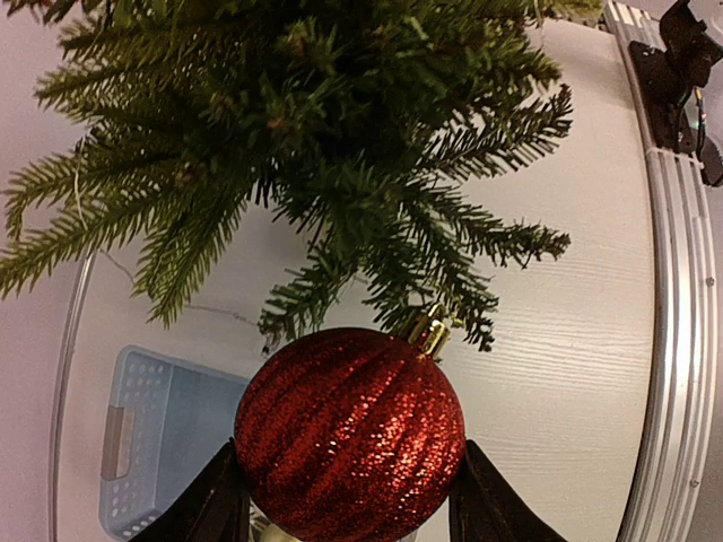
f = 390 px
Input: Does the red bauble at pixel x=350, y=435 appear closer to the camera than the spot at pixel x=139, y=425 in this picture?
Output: Yes
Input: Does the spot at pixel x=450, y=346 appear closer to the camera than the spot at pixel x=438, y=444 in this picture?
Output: No
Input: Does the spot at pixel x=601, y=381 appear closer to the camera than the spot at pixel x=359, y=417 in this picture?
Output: No
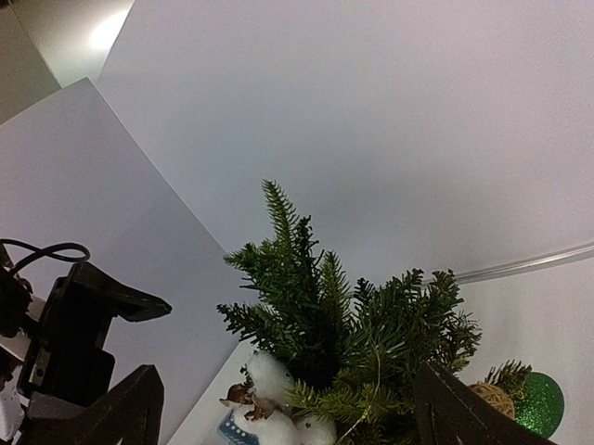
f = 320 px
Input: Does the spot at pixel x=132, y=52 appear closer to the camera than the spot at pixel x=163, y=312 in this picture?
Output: No
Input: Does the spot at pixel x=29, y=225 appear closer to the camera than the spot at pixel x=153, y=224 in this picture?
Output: Yes
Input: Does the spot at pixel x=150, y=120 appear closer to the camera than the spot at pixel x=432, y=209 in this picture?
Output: No
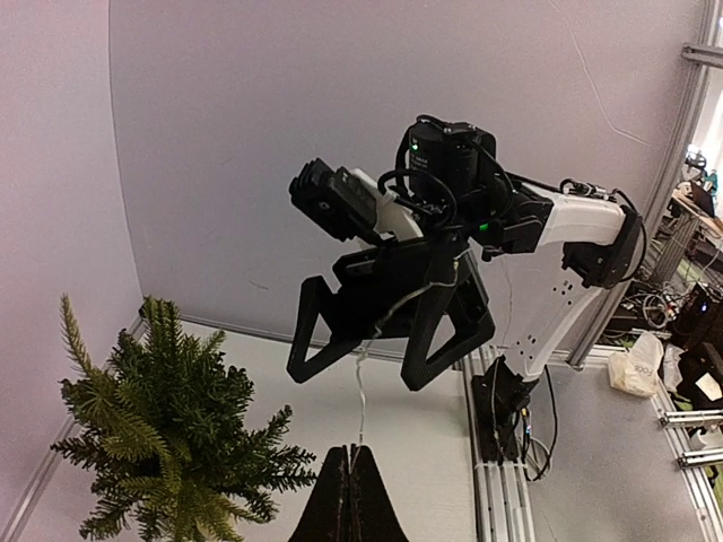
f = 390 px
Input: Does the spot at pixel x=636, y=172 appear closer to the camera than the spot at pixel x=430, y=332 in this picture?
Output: No
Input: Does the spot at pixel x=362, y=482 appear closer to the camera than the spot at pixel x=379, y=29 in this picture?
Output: Yes
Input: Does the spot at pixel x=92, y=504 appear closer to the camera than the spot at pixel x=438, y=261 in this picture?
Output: No
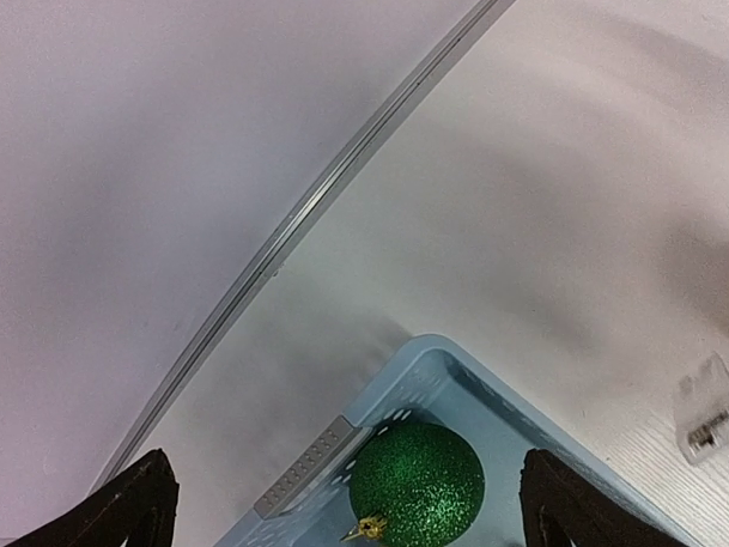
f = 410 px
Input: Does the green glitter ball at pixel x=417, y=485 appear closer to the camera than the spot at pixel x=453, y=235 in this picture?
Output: Yes
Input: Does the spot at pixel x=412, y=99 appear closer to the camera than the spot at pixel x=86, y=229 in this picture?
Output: No
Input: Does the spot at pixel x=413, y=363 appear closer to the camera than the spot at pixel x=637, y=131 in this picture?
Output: Yes
